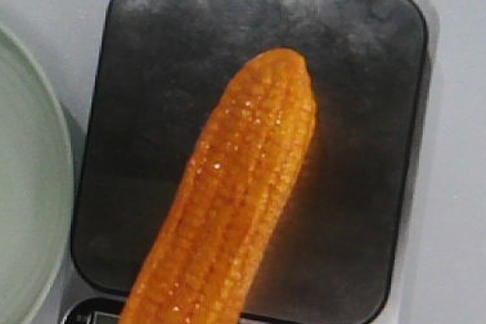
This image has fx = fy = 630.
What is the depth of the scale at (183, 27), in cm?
26.6
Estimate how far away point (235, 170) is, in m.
0.23
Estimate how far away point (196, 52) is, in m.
0.27
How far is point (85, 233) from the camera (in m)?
0.28
